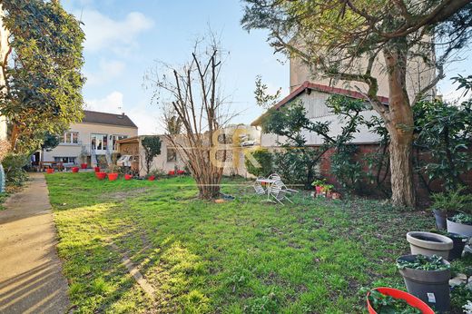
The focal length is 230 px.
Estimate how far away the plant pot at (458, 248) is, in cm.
314.8
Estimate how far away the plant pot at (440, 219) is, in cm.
417.6
